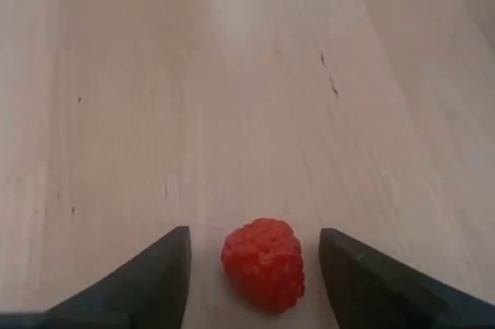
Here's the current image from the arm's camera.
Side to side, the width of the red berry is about 0.9 inches.
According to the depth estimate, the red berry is 3.8 inches from the camera.
